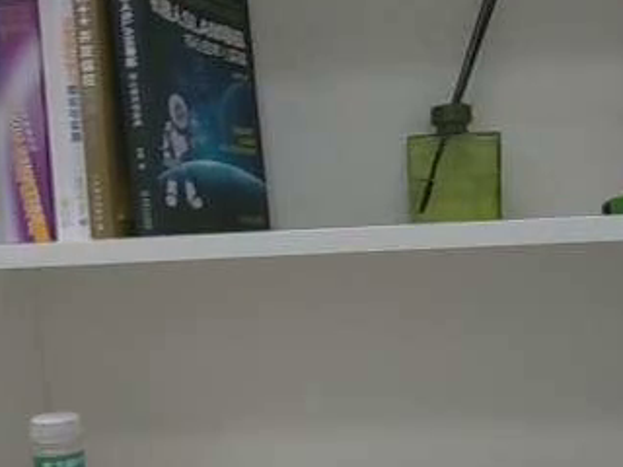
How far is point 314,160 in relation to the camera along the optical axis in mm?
804

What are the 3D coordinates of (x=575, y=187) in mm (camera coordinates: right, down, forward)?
(267, -45, 786)

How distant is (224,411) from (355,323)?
17.0 centimetres

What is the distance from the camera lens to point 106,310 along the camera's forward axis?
825mm

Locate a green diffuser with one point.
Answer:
(458, 162)

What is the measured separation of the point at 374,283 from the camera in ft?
2.63

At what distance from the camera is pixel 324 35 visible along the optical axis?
80.4cm

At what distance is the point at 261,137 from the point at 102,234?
243mm

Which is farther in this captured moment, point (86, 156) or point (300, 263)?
point (300, 263)

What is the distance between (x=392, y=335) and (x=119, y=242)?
333 mm

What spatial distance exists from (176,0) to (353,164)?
0.766 ft

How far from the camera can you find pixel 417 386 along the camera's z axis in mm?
796

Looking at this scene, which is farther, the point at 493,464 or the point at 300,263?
the point at 493,464

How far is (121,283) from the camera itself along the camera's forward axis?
791mm

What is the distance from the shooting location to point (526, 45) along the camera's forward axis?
0.79 meters

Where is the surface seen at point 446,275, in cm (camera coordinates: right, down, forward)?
(14.0, 4.4, 79.5)

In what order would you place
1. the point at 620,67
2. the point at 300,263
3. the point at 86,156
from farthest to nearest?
1. the point at 620,67
2. the point at 300,263
3. the point at 86,156

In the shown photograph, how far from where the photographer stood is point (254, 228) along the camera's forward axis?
2.266ft
